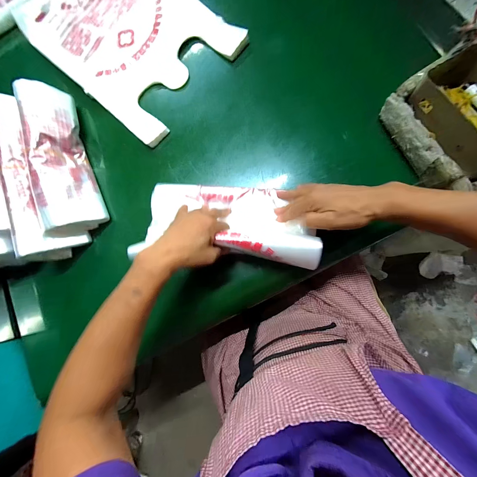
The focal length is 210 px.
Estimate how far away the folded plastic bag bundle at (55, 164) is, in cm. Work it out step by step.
Endpoints: (30, 79), (76, 228)
Physical size ≈ 30.4 cm
Size in the image = sqrt((76 - 30)^2 + (228 - 79)^2) = 156 px
Depth = focal length * physical size / size in the image = 210 * 30.4 / 156 = 40.9 cm
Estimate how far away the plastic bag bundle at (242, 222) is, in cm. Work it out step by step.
Endpoints: (128, 247), (321, 257)
Physical size ≈ 32.1 cm
Size in the image = sqrt((321 - 128)^2 + (257 - 247)^2) = 193 px
Depth = focal length * physical size / size in the image = 210 * 32.1 / 193 = 34.9 cm
